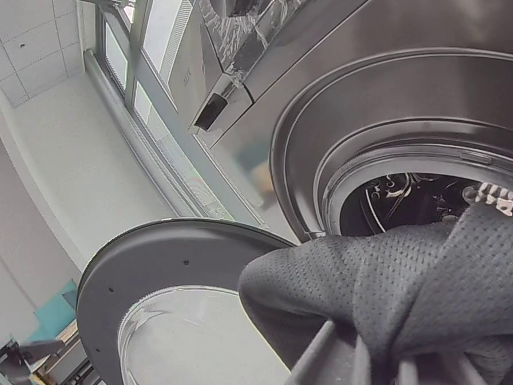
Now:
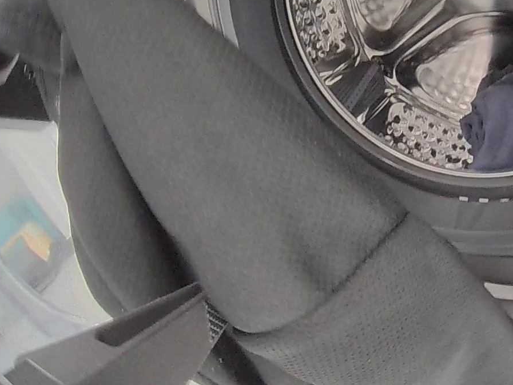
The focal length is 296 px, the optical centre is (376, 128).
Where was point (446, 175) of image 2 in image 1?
hidden
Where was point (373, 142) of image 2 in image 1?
hidden
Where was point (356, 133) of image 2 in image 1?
hidden
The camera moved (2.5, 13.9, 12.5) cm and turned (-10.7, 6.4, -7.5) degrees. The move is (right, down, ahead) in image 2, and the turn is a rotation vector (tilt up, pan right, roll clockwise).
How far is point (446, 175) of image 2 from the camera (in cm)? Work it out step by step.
In image 1: hidden, so can't triangulate
Estimated depth ≈ 29.5 cm
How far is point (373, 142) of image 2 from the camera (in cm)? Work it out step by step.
In image 1: hidden, so can't triangulate
Estimated depth ≈ 32.6 cm
